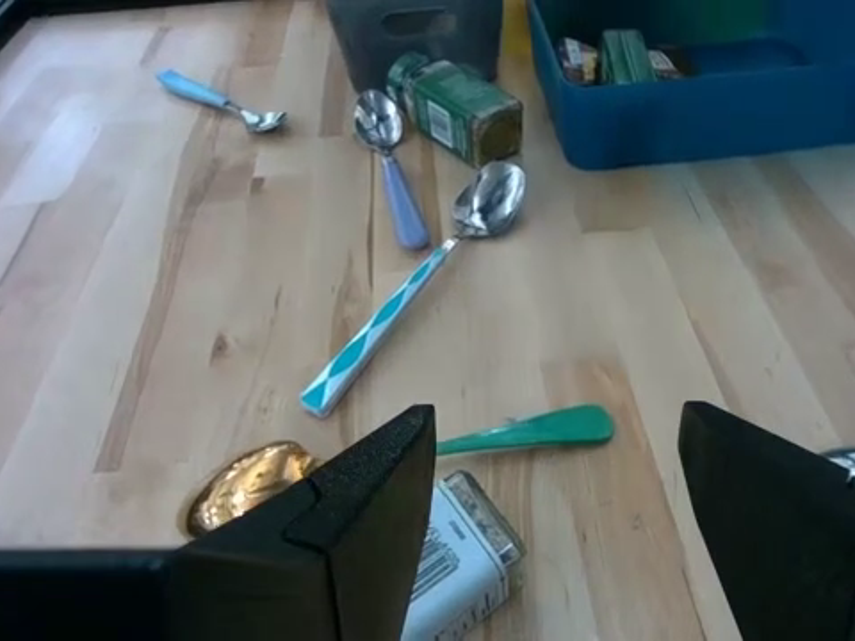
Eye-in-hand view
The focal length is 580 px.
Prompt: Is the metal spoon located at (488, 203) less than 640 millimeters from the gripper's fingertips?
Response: Yes.

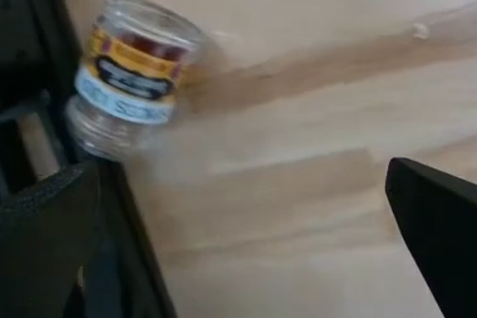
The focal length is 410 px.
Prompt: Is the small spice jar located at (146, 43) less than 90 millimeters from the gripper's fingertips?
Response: Yes.

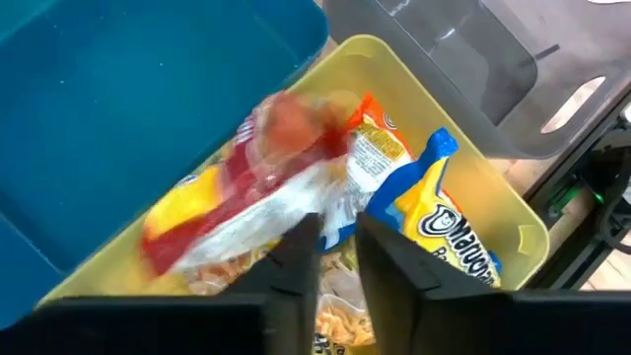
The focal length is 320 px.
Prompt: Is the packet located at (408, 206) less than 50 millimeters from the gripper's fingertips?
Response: Yes.

